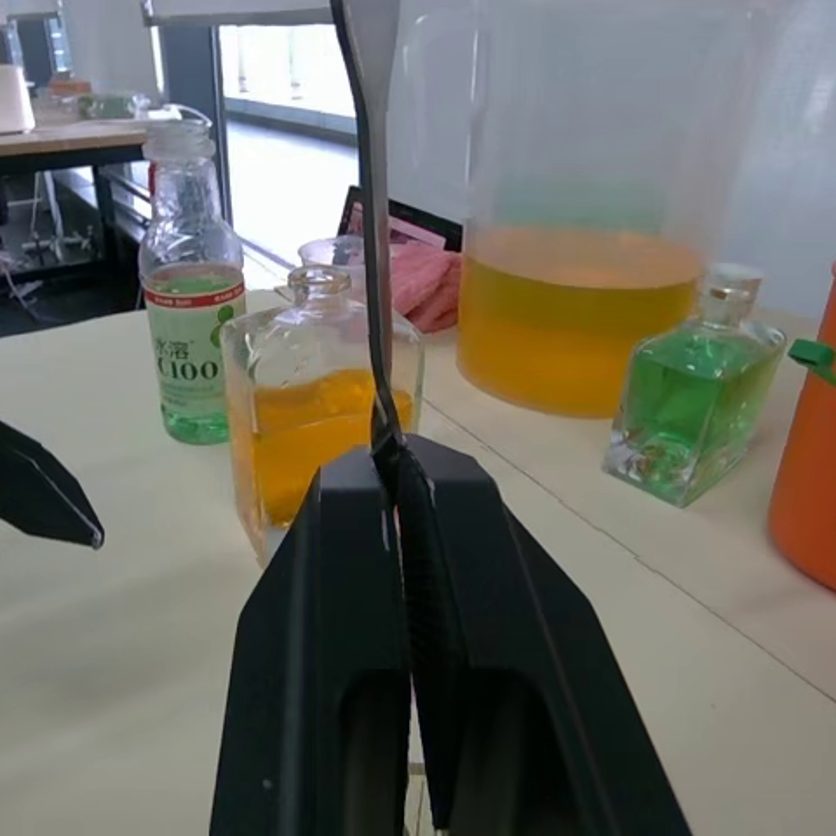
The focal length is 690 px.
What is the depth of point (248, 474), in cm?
35.4
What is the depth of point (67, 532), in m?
0.208
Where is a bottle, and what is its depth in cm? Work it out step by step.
Pixel: (697, 382)
Endpoints: (655, 496), (740, 267)
Size in pixels = sqrt((740 - 655)^2 + (496 - 267)^2) = 244 px
Actual size ≈ 13.9 cm
Distance from the camera = focal length * actual size / size in pixels = 690 * 13.9 / 244 = 39.3 cm
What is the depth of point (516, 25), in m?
0.427
